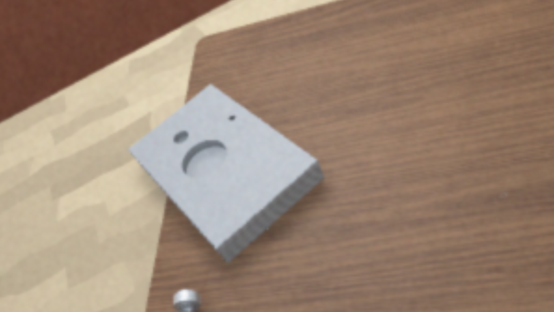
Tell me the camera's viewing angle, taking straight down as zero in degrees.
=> 44
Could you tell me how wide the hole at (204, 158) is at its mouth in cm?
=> 3
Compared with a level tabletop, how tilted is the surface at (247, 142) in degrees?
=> 0
